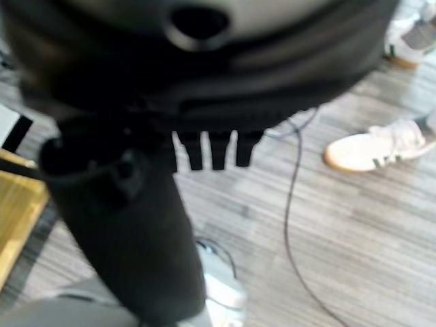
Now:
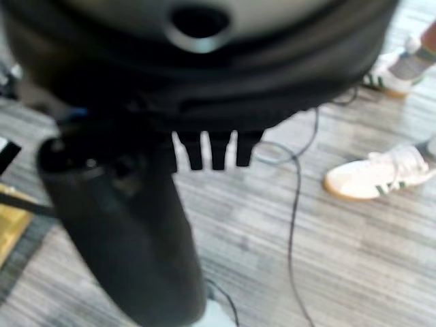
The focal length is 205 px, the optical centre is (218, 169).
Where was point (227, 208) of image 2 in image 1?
[230, 180]
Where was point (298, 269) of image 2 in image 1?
[293, 234]
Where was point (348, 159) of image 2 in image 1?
[350, 132]
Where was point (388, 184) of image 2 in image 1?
[385, 158]
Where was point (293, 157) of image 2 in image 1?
[295, 130]
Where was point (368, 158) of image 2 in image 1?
[369, 132]
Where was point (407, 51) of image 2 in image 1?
[422, 18]
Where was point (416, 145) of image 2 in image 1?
[416, 119]
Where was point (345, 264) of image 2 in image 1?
[335, 230]
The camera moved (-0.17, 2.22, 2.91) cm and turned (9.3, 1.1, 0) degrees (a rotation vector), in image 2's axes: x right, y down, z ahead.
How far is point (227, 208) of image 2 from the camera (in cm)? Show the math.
Same point in image 1: (230, 180)
Lens distortion: small
Corrected for the turn = (230, 180) rotated by (-9.3, -1.1, 0) degrees = (226, 214)
Parallax in y = 214 - 208 = 6 px, too small to triangulate
Depth by eye ≈ 56.2 cm
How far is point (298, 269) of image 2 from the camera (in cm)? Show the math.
Same point in image 1: (293, 234)
Lens distortion: small
Corrected for the turn = (293, 234) rotated by (-9.3, -1.1, 0) degrees = (294, 272)
Parallax in x = 294 - 298 = -4 px, too small to triangulate
Depth by eye ≈ 50.2 cm
